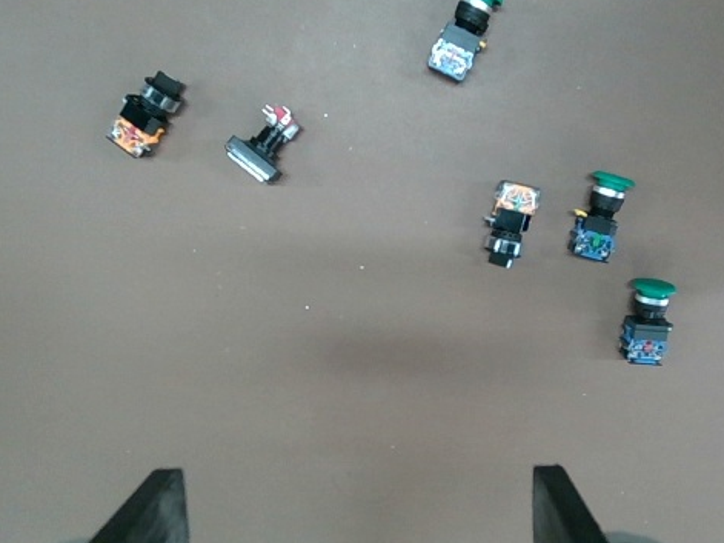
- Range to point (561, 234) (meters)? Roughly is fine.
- 0.56 meters.
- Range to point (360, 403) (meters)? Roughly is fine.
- 0.61 meters.
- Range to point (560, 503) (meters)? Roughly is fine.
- 0.13 meters.
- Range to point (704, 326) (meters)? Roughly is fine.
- 0.57 meters.
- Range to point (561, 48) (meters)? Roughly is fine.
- 0.52 meters.
